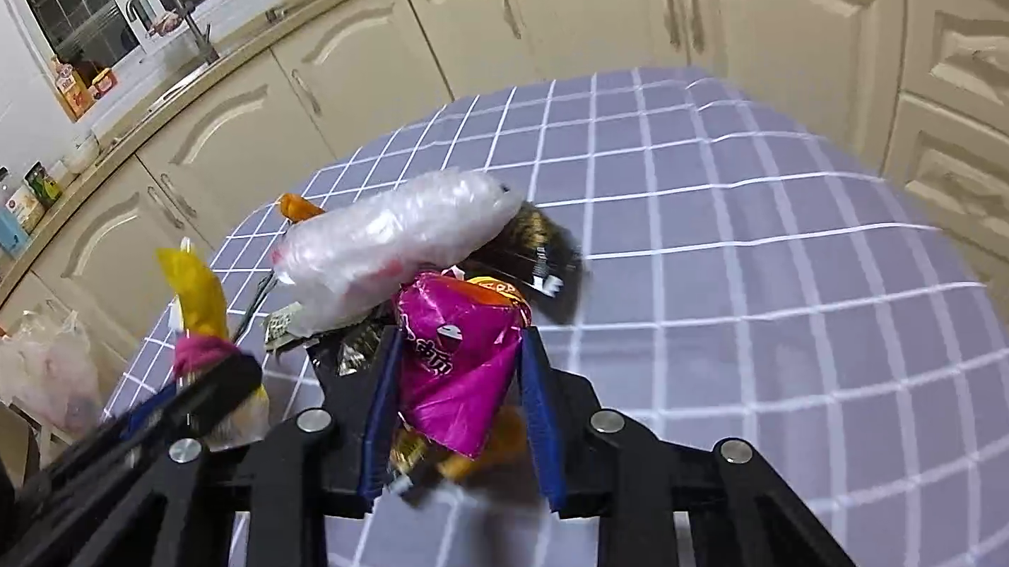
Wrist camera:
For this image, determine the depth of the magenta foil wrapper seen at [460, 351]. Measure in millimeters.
111 mm
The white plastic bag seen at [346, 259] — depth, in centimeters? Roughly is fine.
17 cm
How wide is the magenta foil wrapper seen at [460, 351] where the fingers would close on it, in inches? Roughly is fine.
1 in
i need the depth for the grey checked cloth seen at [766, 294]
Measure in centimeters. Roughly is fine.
14 cm
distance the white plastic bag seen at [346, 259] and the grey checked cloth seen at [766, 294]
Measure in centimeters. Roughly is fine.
17 cm
